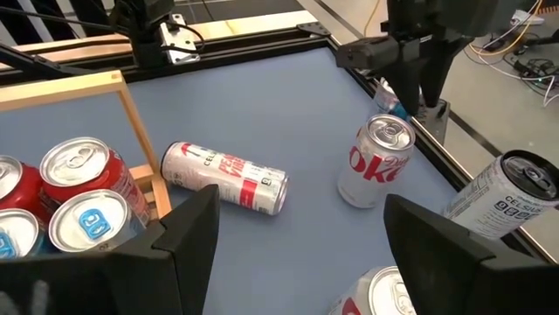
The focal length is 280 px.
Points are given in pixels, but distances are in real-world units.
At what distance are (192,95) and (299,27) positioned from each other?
30.9 cm

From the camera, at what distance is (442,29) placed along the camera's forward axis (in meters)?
0.252

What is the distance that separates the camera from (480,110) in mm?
1936

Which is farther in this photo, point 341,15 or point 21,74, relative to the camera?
point 341,15

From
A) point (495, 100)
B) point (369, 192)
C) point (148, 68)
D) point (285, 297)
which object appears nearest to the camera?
point (285, 297)

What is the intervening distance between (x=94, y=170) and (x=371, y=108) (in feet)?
1.431

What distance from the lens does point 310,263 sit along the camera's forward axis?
33.3 cm

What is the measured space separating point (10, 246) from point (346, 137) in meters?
0.410

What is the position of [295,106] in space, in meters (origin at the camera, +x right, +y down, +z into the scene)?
(0.025, -0.093, 0.508)

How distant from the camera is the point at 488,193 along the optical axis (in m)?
0.267

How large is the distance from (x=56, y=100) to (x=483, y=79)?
8.777 ft

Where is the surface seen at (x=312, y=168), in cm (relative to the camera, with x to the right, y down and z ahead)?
(4.5, 1.5, 42.2)

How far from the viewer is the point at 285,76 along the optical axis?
56.3 centimetres

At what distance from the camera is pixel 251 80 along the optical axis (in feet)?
1.798

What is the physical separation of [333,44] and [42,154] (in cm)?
56.7

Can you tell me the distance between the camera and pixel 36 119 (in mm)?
445

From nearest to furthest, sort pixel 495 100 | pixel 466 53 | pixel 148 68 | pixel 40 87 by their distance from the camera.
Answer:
pixel 40 87 < pixel 148 68 < pixel 495 100 < pixel 466 53

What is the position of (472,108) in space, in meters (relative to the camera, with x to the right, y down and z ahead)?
(1.316, -0.341, 1.944)

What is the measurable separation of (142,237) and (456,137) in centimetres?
201.2

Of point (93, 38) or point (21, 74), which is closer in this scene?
point (21, 74)

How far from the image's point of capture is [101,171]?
248 millimetres

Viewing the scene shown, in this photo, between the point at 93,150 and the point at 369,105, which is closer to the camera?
the point at 93,150

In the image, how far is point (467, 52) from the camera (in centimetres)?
244.5
